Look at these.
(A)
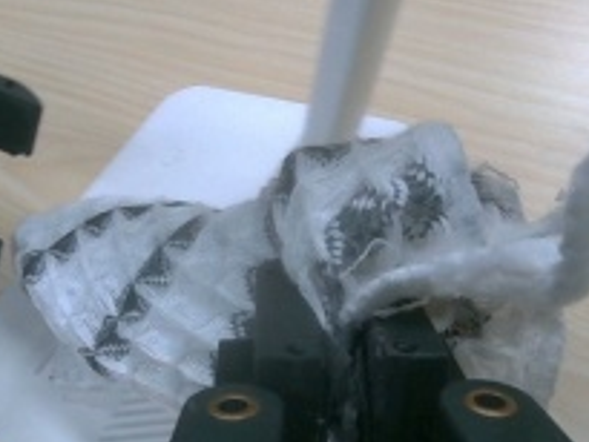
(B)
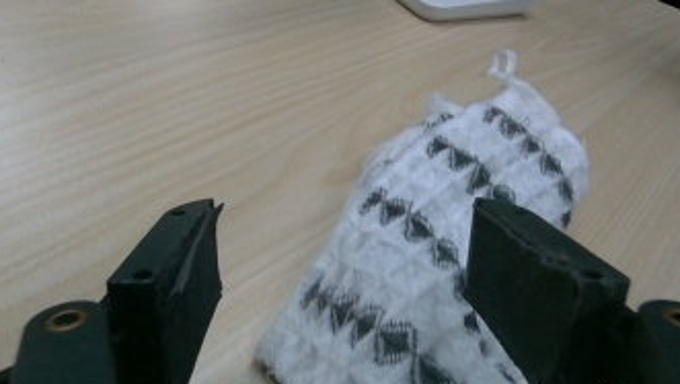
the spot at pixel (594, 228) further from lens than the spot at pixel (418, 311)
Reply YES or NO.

YES.

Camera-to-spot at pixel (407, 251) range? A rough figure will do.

Approximately 13 cm.

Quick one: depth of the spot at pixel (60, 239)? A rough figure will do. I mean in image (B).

Approximately 14 cm.

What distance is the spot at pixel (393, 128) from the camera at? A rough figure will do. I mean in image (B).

Approximately 23 cm.

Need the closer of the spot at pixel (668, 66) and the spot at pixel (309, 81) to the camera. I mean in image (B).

The spot at pixel (309, 81).

